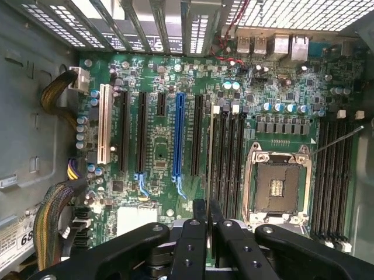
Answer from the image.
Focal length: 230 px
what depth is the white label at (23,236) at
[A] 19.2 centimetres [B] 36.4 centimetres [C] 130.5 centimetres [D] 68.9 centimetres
A
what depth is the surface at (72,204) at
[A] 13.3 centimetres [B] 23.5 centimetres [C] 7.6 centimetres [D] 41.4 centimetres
B
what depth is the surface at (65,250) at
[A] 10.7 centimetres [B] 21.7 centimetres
B
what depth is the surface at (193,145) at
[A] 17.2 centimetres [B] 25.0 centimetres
B
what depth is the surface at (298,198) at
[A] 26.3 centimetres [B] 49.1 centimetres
A
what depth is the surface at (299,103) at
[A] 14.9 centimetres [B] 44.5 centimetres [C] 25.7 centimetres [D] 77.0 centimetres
C
